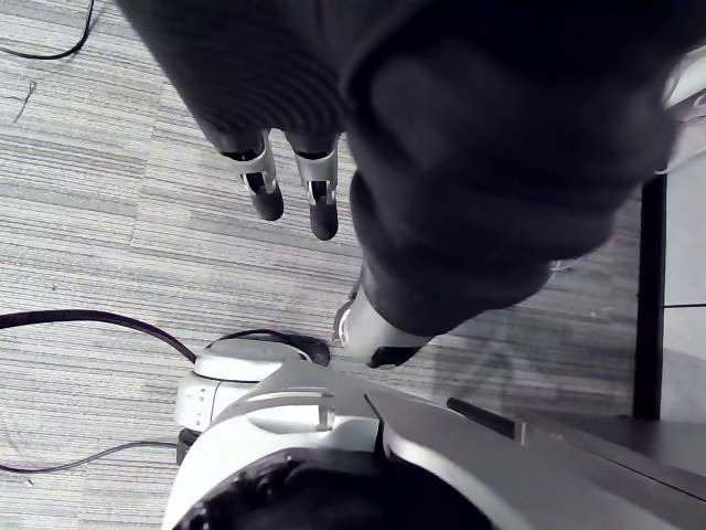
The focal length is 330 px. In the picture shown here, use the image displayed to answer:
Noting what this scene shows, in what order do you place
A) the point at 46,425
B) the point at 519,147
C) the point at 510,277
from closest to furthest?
the point at 519,147
the point at 510,277
the point at 46,425

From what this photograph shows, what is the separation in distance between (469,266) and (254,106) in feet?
0.19

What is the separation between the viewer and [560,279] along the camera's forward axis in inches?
26.95

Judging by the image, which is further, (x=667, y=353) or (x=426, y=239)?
(x=667, y=353)

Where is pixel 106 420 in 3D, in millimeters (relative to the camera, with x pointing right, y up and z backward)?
(-415, -230, -550)

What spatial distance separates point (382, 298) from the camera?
0.10 metres

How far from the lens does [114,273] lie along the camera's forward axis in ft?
1.86

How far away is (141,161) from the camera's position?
22.91 inches

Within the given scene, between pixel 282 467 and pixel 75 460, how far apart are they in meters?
0.69

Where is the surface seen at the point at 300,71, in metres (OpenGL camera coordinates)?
(-0.011, 0.038, -0.061)

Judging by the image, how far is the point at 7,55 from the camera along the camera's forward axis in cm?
55.5

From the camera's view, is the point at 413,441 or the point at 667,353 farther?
the point at 667,353

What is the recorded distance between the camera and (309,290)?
60.3 cm

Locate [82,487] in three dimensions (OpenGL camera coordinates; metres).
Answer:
(-0.450, -0.336, -0.542)

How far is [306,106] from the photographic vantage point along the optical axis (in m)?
0.07

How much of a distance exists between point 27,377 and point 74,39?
0.57 meters

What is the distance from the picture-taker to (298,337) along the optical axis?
1.949 feet

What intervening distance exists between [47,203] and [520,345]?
87.6 cm

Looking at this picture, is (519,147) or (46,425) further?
(46,425)

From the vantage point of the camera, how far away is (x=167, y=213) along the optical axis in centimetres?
58.3

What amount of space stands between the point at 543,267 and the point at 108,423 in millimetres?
698

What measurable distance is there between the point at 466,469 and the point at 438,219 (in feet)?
0.17

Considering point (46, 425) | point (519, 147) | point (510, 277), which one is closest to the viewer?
point (519, 147)
